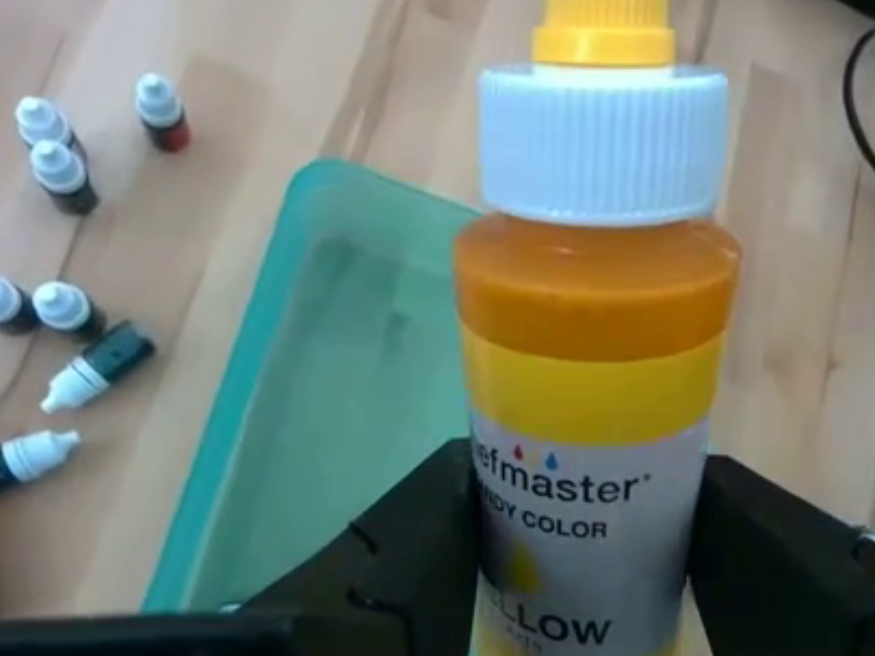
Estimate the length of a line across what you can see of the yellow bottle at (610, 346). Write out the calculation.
Real span ≈ 2.9 cm
Edges: (464, 346), (720, 346)
Span in pixels = 720 - 464 = 256 px
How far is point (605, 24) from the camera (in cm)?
6.9
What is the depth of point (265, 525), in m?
0.317
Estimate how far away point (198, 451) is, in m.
0.311
